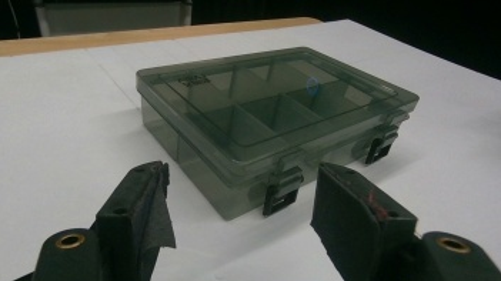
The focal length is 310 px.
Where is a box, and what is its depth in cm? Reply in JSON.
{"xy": [210, 114], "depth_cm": 21.8}
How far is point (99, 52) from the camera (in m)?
0.375
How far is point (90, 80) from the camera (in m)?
0.319
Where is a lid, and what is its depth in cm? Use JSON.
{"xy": [249, 104], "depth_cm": 24.2}
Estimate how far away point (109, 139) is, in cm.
25.0
